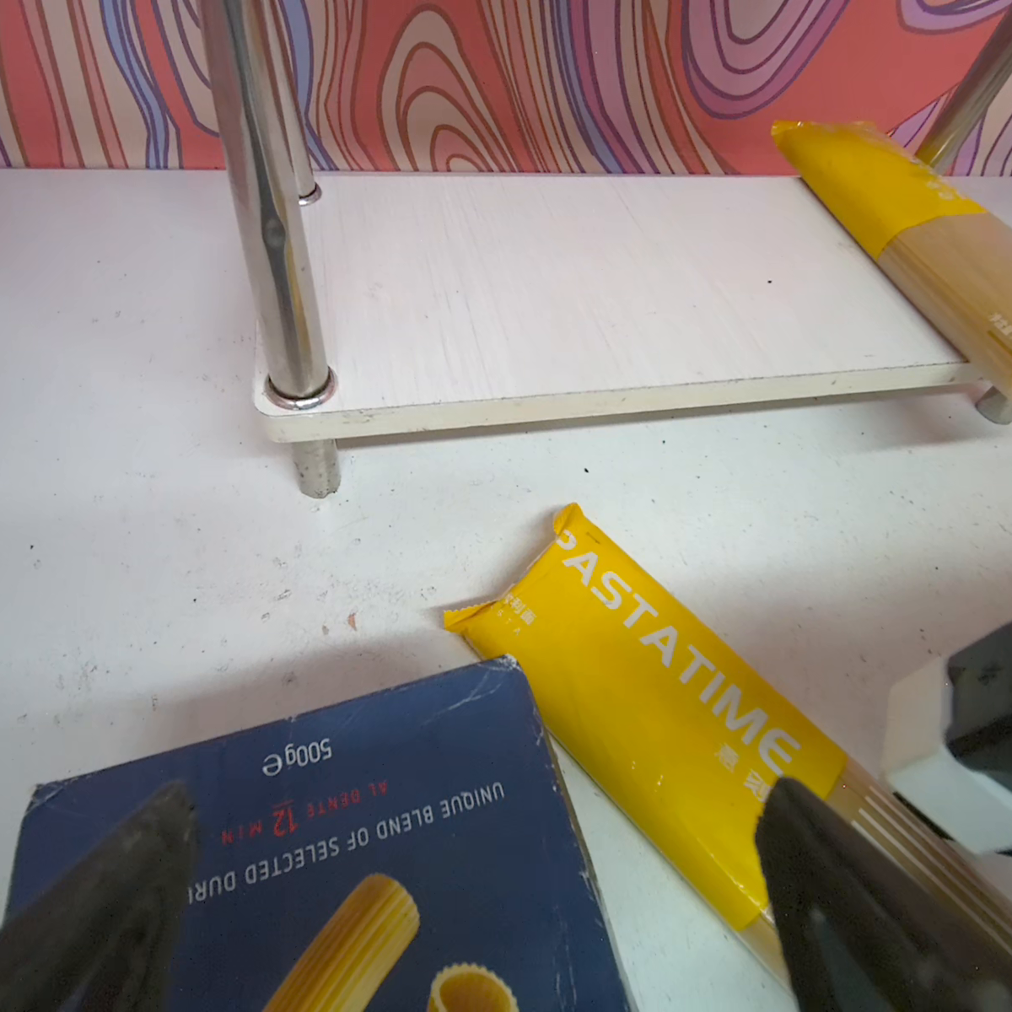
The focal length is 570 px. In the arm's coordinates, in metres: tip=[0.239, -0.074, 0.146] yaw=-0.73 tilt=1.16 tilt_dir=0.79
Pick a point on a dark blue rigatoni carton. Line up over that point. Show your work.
Dark blue rigatoni carton: pixel (394, 883)
Going straight down, the gripper lands at: (441, 886)
Offset right in the image ≈ -0.012 m
Offset up in the image ≈ 0.001 m
Image right, in the arm's axes = (cos(yaw), sin(yaw)) = (cos(-0.73), sin(-0.73)) = (0.745, -0.667)
Image up, in the arm's axes = (-sin(yaw), cos(yaw)) = (0.667, 0.745)
Move = offset right · image right + offset up · image up = -0.012 · (0.745, -0.667) + 0.001 · (0.667, 0.745) = (-0.008, 0.009) m
New position = tip + move = (0.239, -0.074) + (-0.008, 0.009) = (0.231, -0.065) m
Distance to move = √((-0.008)² + 0.009²) = 0.012 m
Lined up already (within 0.02 m)? 0.012 < 0.02, so yes
